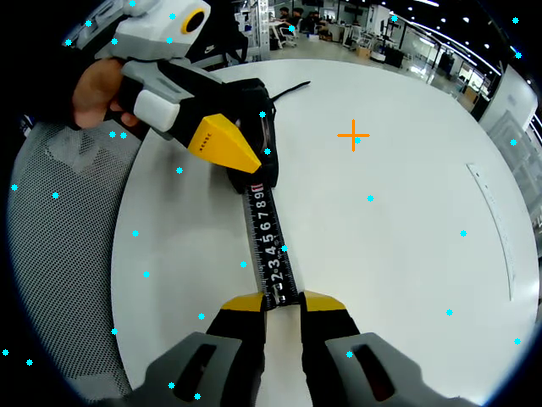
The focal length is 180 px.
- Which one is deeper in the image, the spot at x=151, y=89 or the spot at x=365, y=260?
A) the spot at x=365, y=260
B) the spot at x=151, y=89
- A)
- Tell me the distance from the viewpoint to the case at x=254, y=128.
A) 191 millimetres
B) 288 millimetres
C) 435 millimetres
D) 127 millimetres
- D)
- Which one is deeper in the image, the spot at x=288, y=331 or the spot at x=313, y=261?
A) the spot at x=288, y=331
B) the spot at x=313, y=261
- B)
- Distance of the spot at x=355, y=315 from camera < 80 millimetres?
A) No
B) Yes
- A)
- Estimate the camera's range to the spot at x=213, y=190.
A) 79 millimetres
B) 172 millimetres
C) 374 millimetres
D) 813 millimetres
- B)
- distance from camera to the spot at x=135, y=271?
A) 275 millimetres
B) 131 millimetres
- B)
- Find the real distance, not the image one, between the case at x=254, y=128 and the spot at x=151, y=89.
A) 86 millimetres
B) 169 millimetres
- A)
